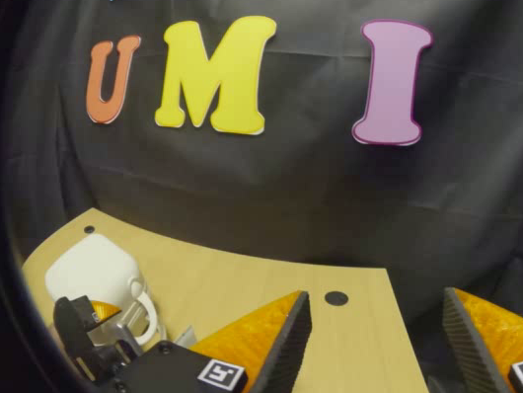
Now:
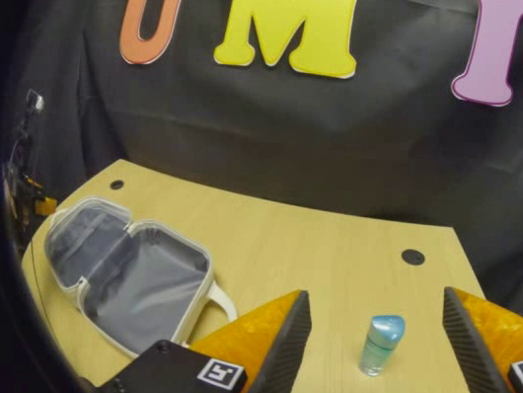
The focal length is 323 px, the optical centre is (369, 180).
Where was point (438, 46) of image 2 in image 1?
[337, 95]
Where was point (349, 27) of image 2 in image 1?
[256, 87]
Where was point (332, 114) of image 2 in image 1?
[251, 167]
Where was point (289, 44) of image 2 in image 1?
[210, 107]
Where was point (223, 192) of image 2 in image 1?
[172, 242]
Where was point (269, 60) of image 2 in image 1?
[196, 122]
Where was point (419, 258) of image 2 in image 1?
[342, 299]
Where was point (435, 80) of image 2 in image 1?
[337, 128]
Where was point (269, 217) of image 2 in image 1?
[209, 264]
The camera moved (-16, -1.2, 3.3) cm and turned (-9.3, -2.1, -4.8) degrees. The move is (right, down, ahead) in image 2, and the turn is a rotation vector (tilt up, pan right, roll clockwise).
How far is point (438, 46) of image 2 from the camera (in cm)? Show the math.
In image 1: (337, 95)
Lens distortion: too large to triangulate
Estimated depth ≈ 60.8 cm
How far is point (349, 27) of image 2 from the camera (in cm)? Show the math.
In image 1: (256, 87)
Lens distortion: too large to triangulate
Estimated depth ≈ 59.5 cm
